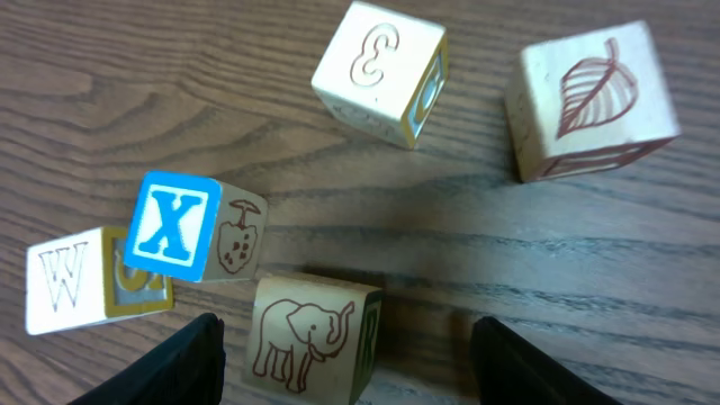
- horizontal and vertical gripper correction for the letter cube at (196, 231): left: 47 millimetres / up: 18 millimetres
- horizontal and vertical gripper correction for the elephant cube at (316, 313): left: 10 millimetres / up: 6 millimetres
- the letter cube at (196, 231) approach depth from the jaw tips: 21 millimetres
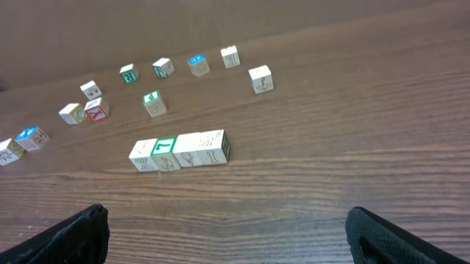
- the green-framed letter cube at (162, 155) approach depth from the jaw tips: 169 millimetres
